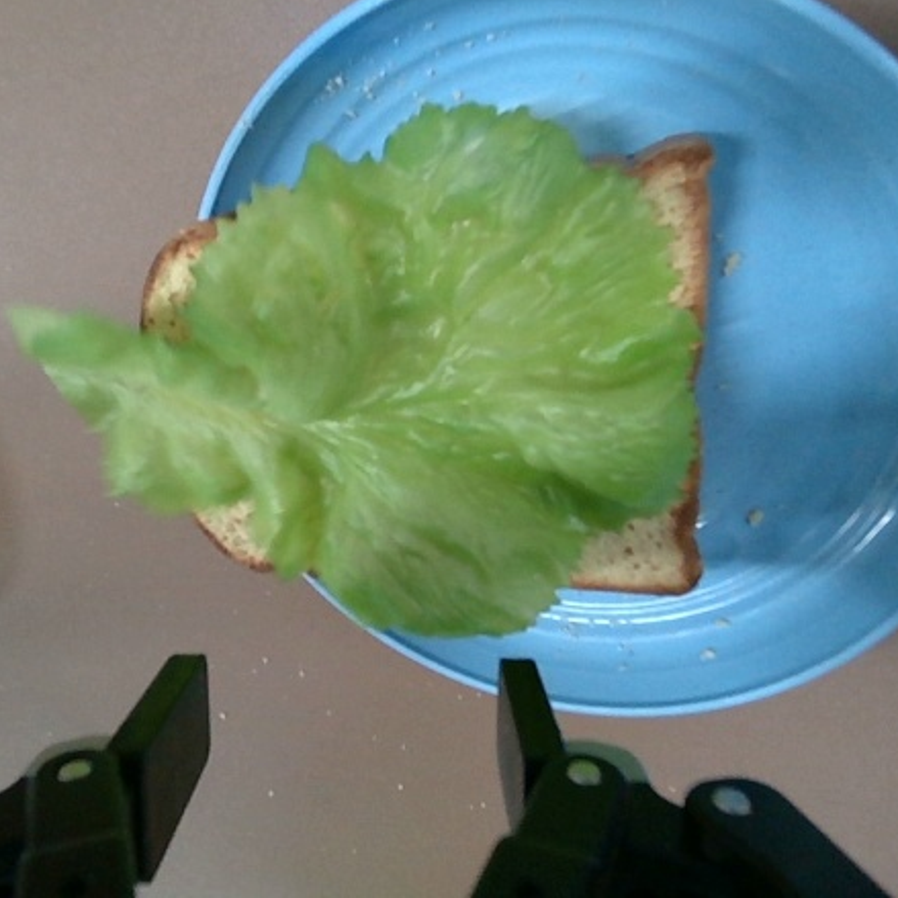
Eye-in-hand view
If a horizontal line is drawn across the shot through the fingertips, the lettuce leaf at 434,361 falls above it.
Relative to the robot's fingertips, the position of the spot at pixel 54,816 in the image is lower.
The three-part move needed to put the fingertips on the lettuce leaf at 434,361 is 17 mm right, 69 mm up and 24 mm forward.
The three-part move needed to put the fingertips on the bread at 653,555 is 74 mm right, 17 mm up and 43 mm forward.
